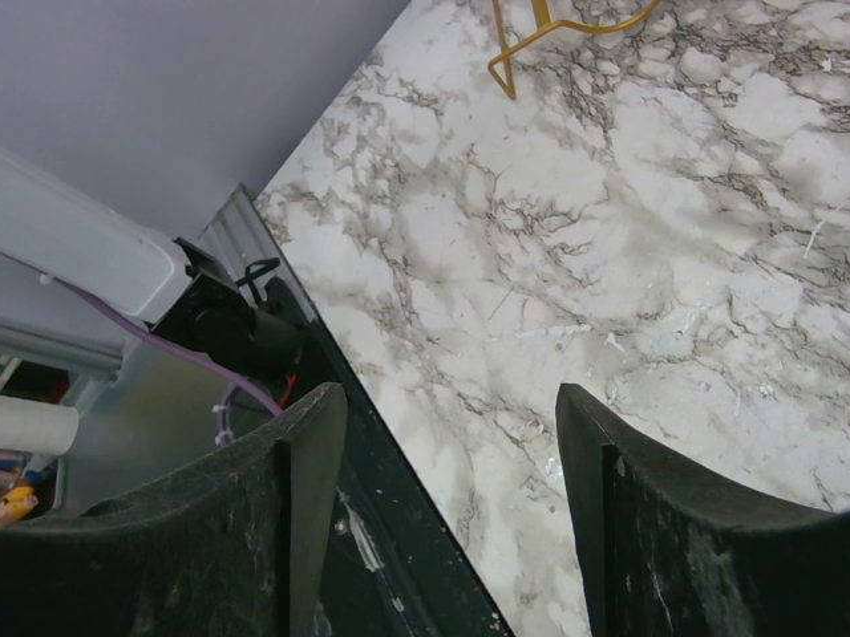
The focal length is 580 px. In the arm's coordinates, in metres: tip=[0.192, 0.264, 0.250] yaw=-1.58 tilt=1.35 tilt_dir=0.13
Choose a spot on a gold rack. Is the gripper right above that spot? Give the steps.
Gold rack: at (616, 27)
Where the gripper would land: (687, 502)
Offset right in the picture ≈ 0.008 m (as if seen from straight overhead; perspective puts the point's pixel left of the landing spot)
Offset up in the picture ≈ 0.375 m
Picture right, in the arm's axes = (cos(yaw), sin(yaw)) = (cos(-1.58), sin(-1.58)) = (-0.009, -1.000)
Picture up, in the arm's axes = (-sin(yaw), cos(yaw)) = (1.000, -0.009)
Move = offset right · picture right + offset up · picture up = 0.008 · (-0.009, -1.000) + 0.375 · (1.000, -0.009) = (0.375, -0.011) m
Target = tip + move = (0.192, 0.264) + (0.375, -0.011) = (0.567, 0.253) m
Distance to move = √(0.375² + (-0.011)²) = 0.375 m
Lined up (within 0.02 m)? 0.375 ≥ 0.02, so no
